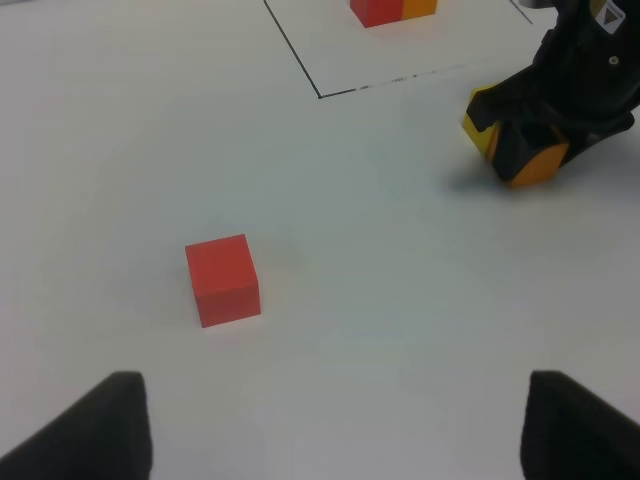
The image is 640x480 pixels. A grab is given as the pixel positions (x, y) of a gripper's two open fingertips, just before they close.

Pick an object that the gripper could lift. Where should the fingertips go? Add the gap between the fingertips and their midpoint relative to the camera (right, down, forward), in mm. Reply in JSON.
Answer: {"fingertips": [[179, 300], [270, 279]], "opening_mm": 62, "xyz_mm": [-68, 31, 410]}

